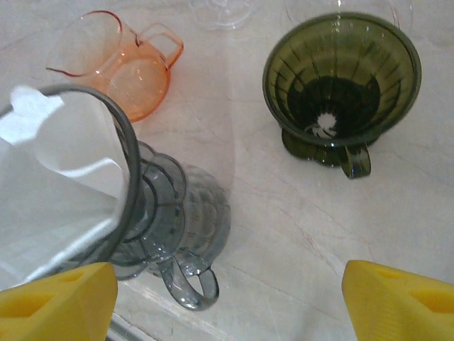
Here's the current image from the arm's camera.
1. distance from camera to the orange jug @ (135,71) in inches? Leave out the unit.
13.9
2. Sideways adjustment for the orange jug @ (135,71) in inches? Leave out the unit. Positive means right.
-4.6
